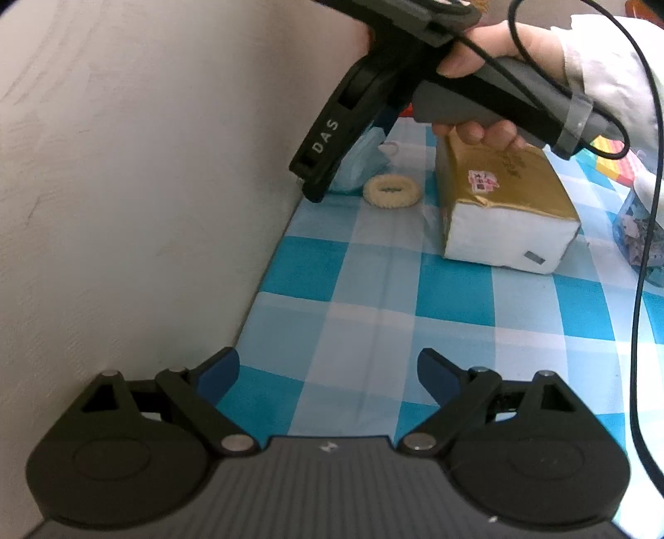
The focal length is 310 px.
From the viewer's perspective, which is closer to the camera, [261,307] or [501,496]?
[501,496]

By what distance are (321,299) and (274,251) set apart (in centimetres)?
6.3

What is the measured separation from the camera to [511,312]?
0.614 feet

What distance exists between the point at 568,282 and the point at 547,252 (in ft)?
0.142

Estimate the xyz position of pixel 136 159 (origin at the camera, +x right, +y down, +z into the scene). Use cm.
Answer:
(-7.4, -4.6, 9.5)

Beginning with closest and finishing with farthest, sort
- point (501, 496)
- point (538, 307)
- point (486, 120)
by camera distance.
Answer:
point (501, 496), point (486, 120), point (538, 307)

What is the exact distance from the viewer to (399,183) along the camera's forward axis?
10.37 inches

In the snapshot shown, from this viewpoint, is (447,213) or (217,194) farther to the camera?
(447,213)

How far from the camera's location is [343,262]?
22.9 centimetres

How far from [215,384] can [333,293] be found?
0.118m

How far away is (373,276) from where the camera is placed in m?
0.218

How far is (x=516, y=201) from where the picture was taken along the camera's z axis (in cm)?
16.7

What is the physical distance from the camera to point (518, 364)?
163 mm

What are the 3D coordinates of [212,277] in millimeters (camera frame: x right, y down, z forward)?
(-65, -1, 166)

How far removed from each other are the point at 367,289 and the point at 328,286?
27mm

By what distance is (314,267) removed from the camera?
9.00 inches

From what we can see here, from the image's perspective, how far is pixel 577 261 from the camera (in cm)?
20.6

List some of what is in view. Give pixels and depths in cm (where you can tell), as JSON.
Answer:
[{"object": "gold tissue pack", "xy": [502, 203], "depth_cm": 16.7}, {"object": "mask", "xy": [361, 166], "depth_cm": 26.0}, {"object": "cream hair ring", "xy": [391, 191]}, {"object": "colourful bubble toy", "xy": [618, 162]}, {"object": "clear jar", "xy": [641, 232]}, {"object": "cream wall", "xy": [145, 187], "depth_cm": 10.4}]
